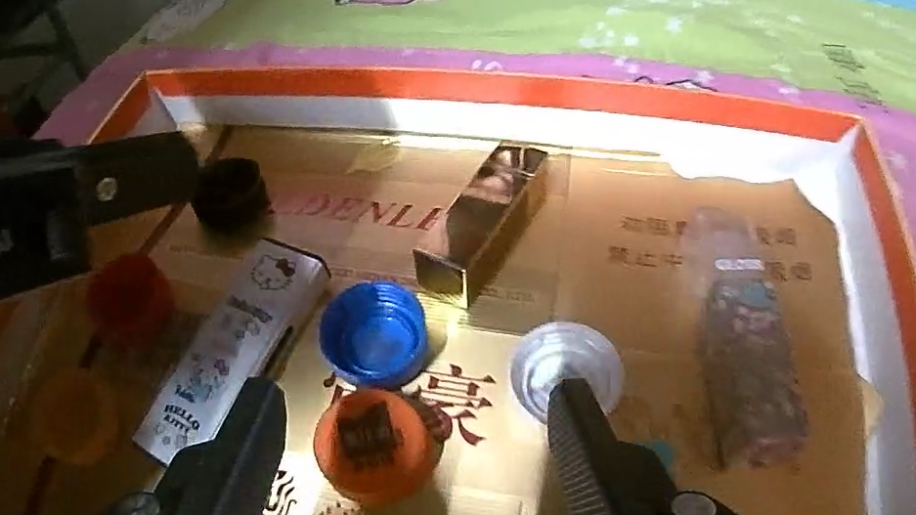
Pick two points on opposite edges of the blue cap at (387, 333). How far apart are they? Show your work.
Real span ≈ 3.0 cm
Edge pixels: (320, 344), (427, 328)
Apparent span = √((427 − 320)² + (344 − 328)²) = 108 px
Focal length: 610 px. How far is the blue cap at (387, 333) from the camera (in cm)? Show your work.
Depth = focal length × real span ÷ apparent span = 610 × 3.0 ÷ 108 = 16.9 cm
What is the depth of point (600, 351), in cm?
15.1
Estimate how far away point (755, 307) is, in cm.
14.7
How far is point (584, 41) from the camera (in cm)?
27.4
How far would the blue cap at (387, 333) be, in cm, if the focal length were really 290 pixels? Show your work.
Depth = focal length × real span ÷ apparent span = 290 × 3.0 ÷ 108 = 8.1 cm
